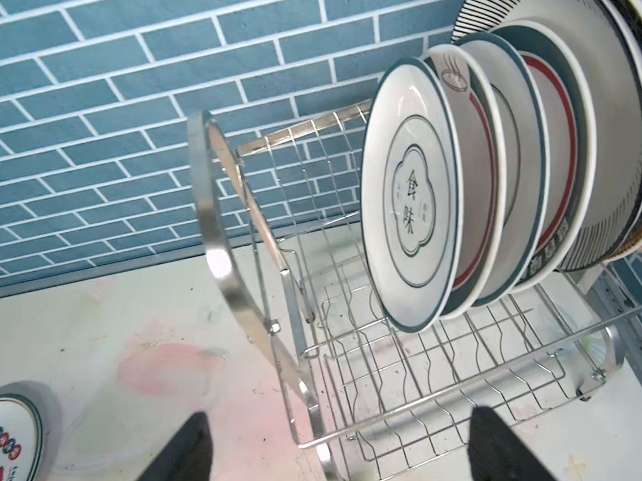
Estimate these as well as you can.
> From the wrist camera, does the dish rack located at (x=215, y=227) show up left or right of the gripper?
left
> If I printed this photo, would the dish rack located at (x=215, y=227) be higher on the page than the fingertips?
yep
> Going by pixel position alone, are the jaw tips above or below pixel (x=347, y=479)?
above
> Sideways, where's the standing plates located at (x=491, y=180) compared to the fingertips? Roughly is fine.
9 cm to the right
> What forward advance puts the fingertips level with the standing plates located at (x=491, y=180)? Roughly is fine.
15 cm
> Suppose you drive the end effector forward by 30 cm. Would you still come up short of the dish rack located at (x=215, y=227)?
nope
